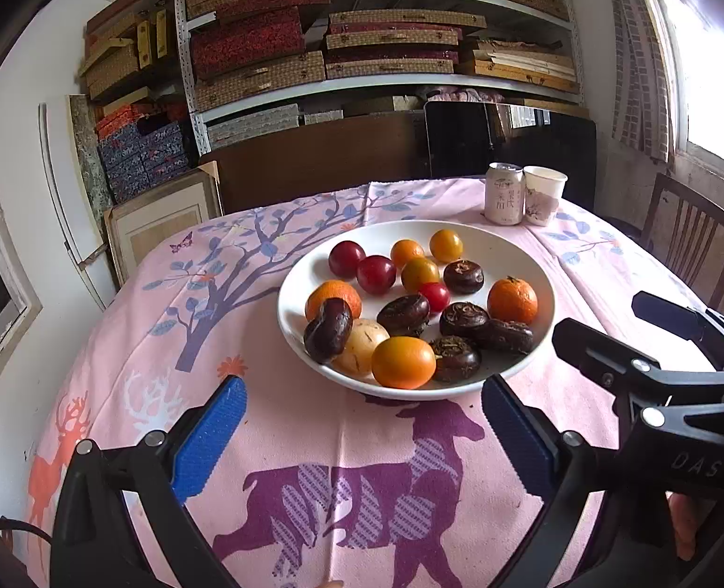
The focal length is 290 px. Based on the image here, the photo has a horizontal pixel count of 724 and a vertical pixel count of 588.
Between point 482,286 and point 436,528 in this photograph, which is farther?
point 482,286

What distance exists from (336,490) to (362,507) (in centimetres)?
1.9

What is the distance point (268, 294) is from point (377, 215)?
9.27 inches

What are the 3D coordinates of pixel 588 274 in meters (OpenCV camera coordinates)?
(0.276, -0.025, 0.272)

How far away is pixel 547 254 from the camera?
1.051 ft

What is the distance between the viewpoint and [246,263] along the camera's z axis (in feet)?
1.261

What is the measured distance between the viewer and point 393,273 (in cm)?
27.6

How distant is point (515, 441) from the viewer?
7.5cm

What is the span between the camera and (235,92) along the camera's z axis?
2.762 ft

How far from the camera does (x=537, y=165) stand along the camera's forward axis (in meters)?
1.032

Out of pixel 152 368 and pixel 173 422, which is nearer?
pixel 173 422

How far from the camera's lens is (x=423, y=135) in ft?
3.367

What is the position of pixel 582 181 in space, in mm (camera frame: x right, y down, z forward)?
(1108, -571, 1059)

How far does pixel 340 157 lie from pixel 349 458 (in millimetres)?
1095

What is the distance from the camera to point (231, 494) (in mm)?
144

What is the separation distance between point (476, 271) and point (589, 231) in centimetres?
27.2

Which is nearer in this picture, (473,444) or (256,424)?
(473,444)
